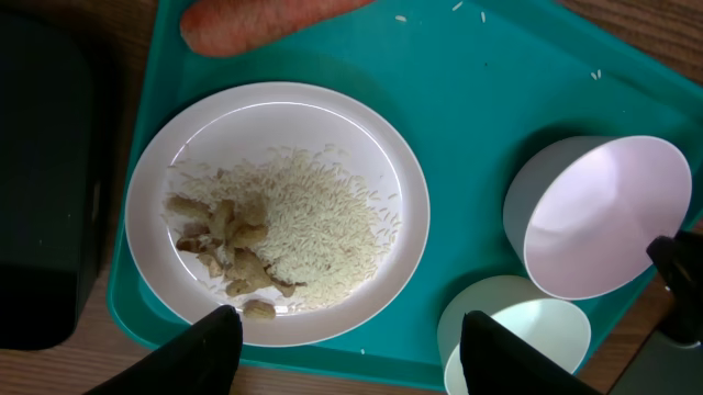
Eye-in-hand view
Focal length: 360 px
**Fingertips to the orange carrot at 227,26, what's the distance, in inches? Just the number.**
5.8

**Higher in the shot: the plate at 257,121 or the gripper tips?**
The plate at 257,121

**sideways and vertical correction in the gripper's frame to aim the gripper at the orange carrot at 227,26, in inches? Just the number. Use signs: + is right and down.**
-2.3, -2.8

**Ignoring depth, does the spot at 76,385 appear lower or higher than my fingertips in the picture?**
Lower

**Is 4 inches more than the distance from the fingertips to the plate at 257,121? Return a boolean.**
False

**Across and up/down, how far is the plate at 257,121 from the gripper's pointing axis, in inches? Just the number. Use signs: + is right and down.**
-2.2, -0.8

